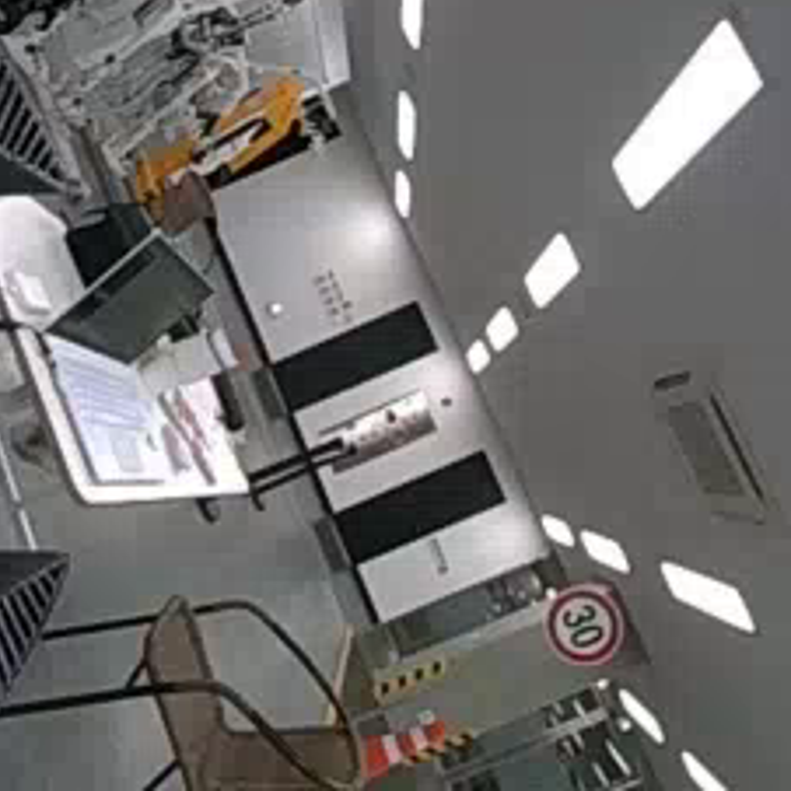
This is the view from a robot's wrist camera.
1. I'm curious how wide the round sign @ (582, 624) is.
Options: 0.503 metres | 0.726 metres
0.503 metres
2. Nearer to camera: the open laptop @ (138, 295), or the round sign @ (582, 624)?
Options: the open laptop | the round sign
the open laptop
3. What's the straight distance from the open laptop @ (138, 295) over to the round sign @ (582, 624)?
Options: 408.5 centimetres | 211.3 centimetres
408.5 centimetres
